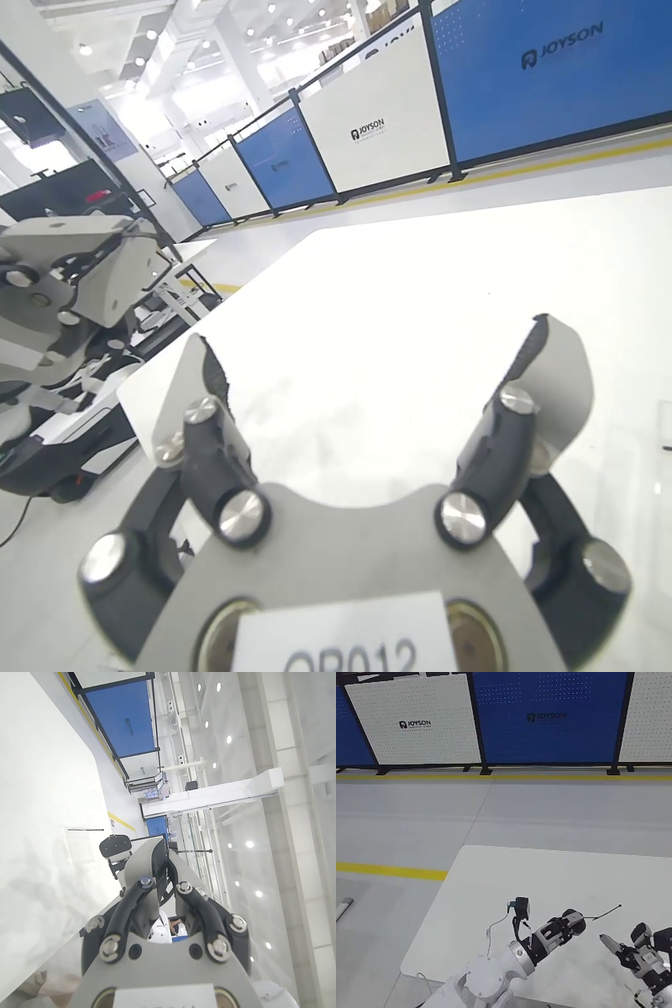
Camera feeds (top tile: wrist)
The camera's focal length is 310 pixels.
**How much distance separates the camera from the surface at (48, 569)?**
About 1.388 m.

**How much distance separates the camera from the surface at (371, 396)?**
About 0.297 m.

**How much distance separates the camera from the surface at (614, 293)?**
About 0.245 m.

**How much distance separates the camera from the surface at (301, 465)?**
About 0.277 m.

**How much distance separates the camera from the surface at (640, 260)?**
About 0.255 m.

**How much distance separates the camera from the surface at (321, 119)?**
About 2.600 m.

